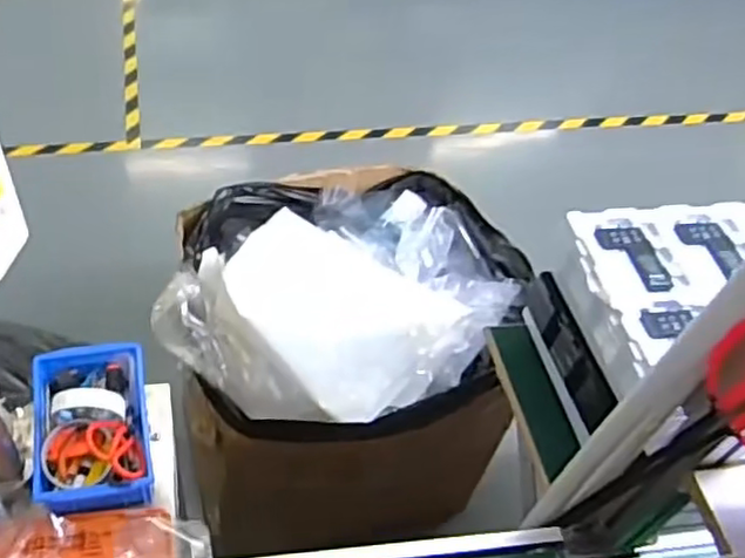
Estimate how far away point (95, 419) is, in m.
0.887
